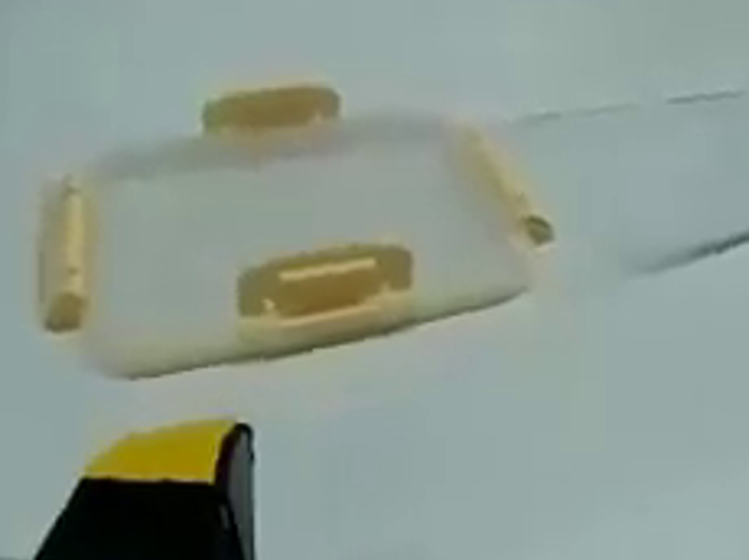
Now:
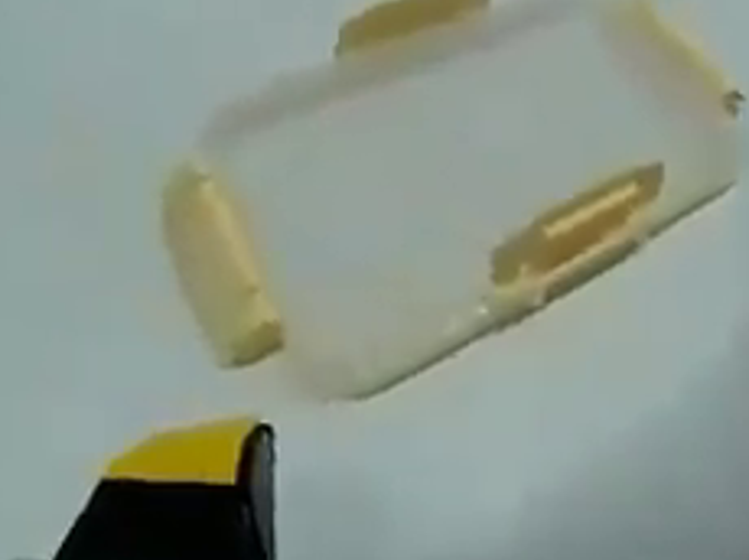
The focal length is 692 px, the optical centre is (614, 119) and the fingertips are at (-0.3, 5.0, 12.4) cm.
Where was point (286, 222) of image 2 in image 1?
[125, 243]
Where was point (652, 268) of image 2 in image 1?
[407, 344]
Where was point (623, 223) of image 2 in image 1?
[372, 295]
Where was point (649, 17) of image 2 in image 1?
[477, 147]
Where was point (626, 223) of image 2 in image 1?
[376, 297]
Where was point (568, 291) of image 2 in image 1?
[325, 346]
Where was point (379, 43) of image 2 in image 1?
[241, 131]
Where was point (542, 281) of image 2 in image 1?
[287, 324]
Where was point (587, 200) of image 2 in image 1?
[322, 259]
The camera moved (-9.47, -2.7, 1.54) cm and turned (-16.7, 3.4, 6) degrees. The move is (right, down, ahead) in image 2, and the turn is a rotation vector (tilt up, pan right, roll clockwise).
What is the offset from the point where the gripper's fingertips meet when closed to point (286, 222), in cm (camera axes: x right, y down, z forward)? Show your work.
In image 1: (125, 243)
Lens distortion: too large to triangulate
Estimated depth ≈ 19.6 cm
Right of the camera ≈ -10.2 cm
Down from the camera ≈ 3.2 cm
From the fingertips = (right, down, depth) - fingertips = (-10.2, 3.2, 19.6) - (-0.3, 5.0, 12.4) = (-9.9, -1.8, 7.2) cm
Between the fingers? no
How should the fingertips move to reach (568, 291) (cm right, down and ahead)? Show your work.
In image 1: (325, 346)
Lens distortion: too large to triangulate
Estimated depth ≈ 20.6 cm
Right of the camera = (x - centre x) × depth / focal length = (568 - 614) × 20.6 / 692 = -1.4 cm
Down from the camera = (y - centre y) × depth / focal length = (291 - 119) × 20.6 / 692 = 5.1 cm
From the fingertips = (right, down, depth) - fingertips = (-1.4, 5.1, 20.6) - (-0.3, 5.0, 12.4) = (-1.1, 0.1, 8.2) cm
Between the fingers? no
